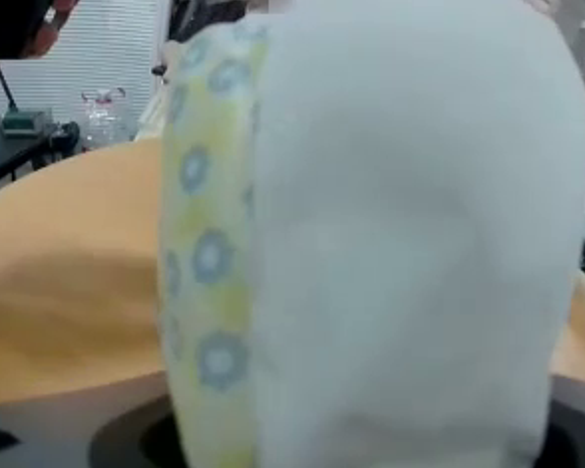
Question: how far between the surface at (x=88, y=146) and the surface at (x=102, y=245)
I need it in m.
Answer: Around 1.580 meters.

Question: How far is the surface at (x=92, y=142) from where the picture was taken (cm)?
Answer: Looks like 147.3 centimeters.

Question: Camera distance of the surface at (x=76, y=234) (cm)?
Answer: The camera is 27.3 centimeters from the surface at (x=76, y=234).

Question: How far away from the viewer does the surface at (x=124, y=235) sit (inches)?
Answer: 11.4 inches.

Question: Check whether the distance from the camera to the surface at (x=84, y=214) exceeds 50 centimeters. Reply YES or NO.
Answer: NO

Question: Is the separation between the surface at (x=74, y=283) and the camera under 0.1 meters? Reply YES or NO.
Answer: NO

